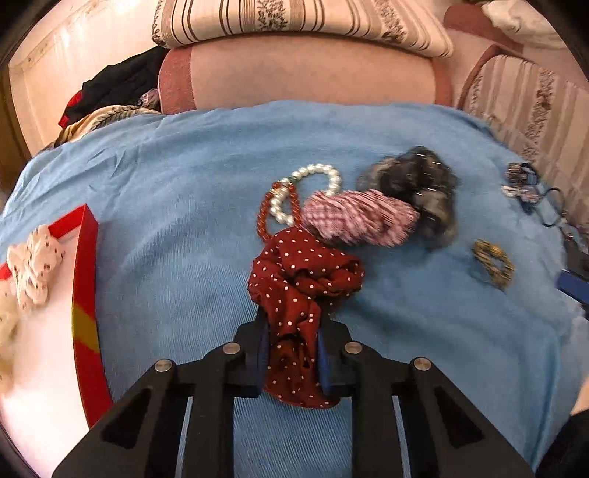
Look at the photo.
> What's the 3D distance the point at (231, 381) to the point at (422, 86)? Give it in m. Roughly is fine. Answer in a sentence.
Measured point to point, the point at (231, 381) and the point at (422, 86) are 0.71 m apart.
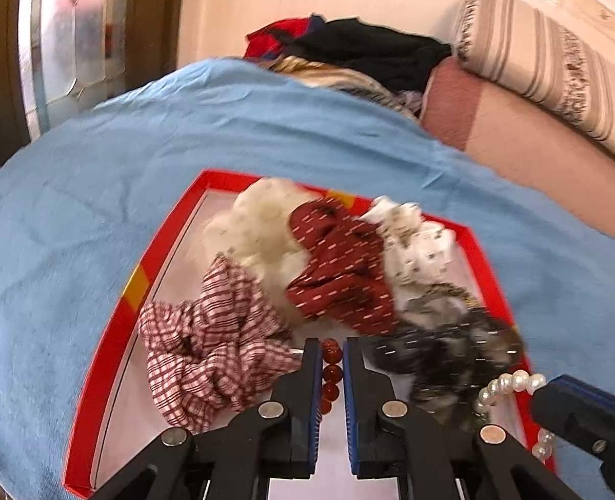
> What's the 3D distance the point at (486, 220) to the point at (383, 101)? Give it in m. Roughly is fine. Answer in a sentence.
Measured point to point, the point at (486, 220) and the point at (383, 101) are 0.36 m apart.
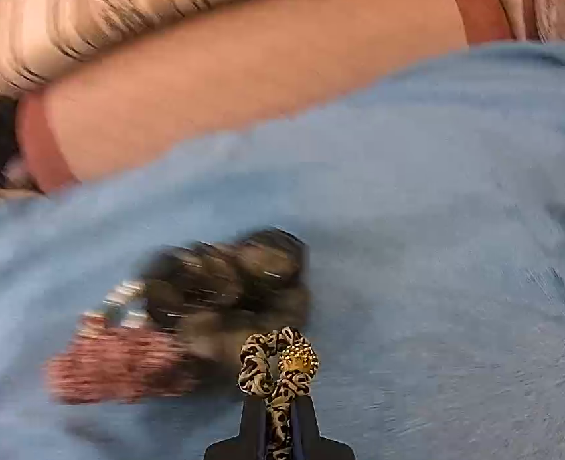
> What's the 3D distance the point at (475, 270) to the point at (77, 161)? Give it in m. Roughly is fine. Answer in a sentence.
Measured point to point, the point at (475, 270) and the point at (77, 161) are 0.58 m apart.
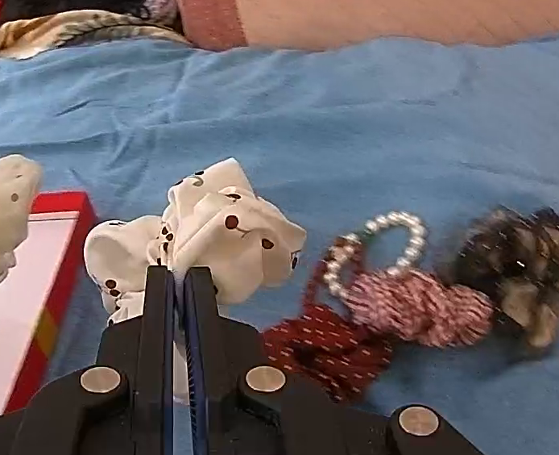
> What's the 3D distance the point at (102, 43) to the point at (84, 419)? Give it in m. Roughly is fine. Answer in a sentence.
Measured point to point, the point at (102, 43) and the point at (84, 419) are 0.69 m apart.
